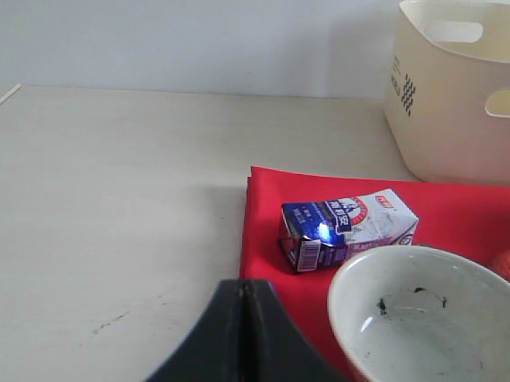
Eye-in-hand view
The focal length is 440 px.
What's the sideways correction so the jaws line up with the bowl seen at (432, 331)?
Estimate: 13.1 centimetres to the right.
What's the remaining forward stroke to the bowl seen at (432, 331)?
It's 15.5 centimetres.
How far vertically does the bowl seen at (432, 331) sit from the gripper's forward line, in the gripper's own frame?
12.6 centimetres down relative to the gripper axis.
